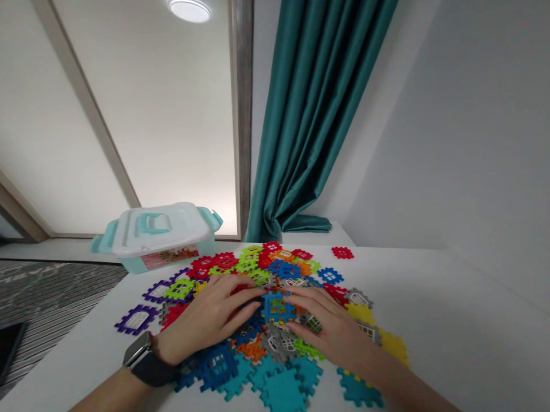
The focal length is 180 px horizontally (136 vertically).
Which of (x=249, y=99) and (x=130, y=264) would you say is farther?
(x=249, y=99)

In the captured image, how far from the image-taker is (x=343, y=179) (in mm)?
1111

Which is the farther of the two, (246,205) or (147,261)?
(246,205)

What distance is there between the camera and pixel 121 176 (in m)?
1.138

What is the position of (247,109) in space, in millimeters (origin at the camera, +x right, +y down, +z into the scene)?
(-130, -601, 828)

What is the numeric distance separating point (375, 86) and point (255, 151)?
69.6cm

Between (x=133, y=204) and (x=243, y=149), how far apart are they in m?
1.017

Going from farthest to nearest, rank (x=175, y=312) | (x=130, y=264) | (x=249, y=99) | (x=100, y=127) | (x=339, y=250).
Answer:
(x=100, y=127)
(x=249, y=99)
(x=339, y=250)
(x=130, y=264)
(x=175, y=312)

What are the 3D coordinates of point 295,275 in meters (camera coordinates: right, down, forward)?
(0.045, 0.206, 0.405)

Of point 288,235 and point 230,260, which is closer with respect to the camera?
point 230,260

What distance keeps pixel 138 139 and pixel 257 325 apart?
1.304 metres

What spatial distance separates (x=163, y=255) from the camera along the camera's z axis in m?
0.416

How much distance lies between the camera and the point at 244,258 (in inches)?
18.74

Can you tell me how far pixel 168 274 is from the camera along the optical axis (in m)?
0.415

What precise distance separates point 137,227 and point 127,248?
9.0 centimetres

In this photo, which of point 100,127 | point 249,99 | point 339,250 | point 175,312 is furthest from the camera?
point 100,127

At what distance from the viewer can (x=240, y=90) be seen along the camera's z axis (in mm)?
787

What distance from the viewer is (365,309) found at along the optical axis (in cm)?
36.3

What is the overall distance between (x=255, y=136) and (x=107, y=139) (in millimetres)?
838

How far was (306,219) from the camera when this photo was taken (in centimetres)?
120.0

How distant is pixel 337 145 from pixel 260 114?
433mm

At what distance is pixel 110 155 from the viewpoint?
1.029 metres

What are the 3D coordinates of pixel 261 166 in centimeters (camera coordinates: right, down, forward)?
(-6.9, -25.4, 86.4)
